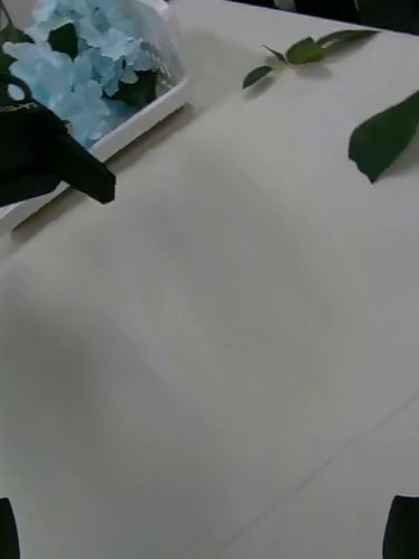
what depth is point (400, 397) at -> Its depth is about 26.9 cm.
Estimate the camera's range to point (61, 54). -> Its depth is about 52.5 cm.
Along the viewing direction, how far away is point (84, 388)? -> It's 37.6 cm away.
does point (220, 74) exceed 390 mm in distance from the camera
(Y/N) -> Y.
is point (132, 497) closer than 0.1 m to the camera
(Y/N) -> N.
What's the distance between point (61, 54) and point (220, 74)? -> Roughly 21.2 cm in a straight line.
